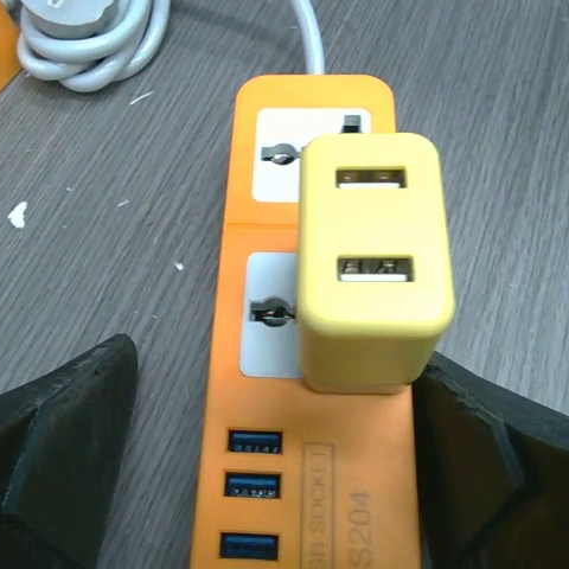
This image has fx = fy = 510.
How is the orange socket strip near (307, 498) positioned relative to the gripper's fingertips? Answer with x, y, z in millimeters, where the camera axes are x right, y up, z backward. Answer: [9, -27, 41]
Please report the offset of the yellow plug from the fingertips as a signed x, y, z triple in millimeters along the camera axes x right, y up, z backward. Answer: [18, 16, 68]
